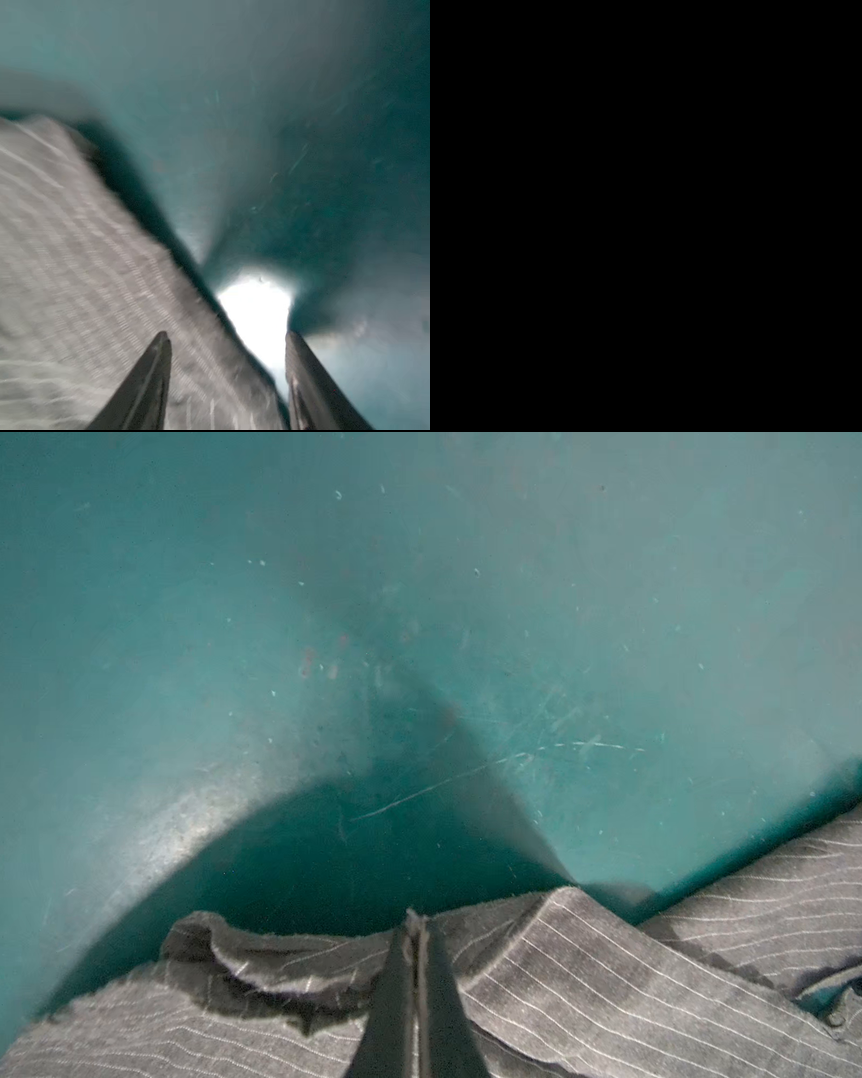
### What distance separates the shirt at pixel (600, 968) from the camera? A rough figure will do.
0.18 m.

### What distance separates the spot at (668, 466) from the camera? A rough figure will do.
0.15 m.

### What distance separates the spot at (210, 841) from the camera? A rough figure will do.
0.15 m.

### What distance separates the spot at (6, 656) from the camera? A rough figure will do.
0.12 m.

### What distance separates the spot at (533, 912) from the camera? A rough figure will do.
0.17 m.

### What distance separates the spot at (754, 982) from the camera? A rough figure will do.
0.20 m.

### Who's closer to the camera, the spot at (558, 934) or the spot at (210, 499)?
The spot at (210, 499).

